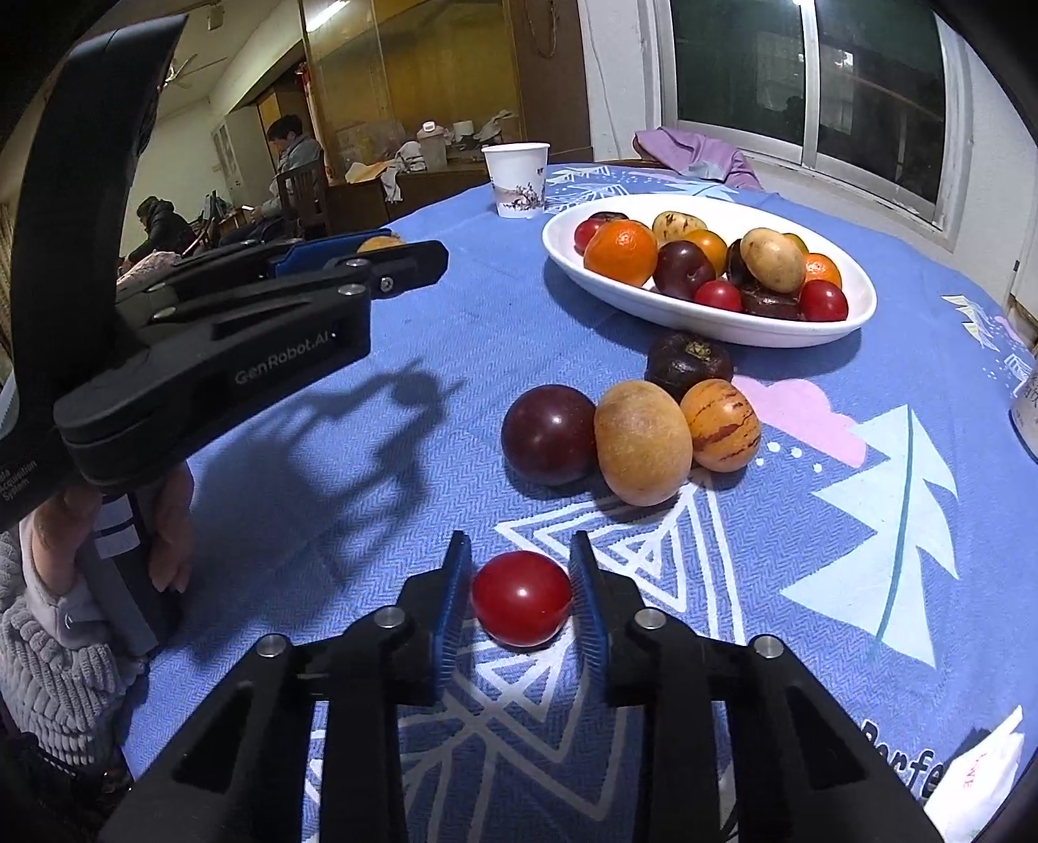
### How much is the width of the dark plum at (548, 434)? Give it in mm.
35 millimetres

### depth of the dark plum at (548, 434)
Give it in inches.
5.4 inches

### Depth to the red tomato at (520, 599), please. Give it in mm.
106 millimetres

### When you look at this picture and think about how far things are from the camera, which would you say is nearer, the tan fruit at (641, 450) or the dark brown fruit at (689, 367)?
the tan fruit

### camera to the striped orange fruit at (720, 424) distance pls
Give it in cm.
13.2 centimetres

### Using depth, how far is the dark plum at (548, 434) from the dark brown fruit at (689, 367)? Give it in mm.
83 millimetres

